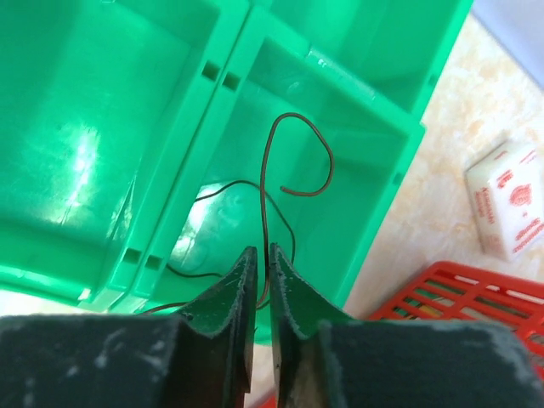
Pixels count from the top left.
To get my fingers lined up with the green tray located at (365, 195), which way and how far do I move sideways?
(1) right by 2.4 inches
(2) left by 2.4 inches
Answer: 1
Need the left-right offset of the white box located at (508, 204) wrt the fingertips.
(1) right by 9.5 inches
(2) left by 9.5 inches
Answer: 1
how far in front of the tool tip is the green tray, along the approach
(1) 2.3 inches
(2) 5.0 inches
Answer: 1
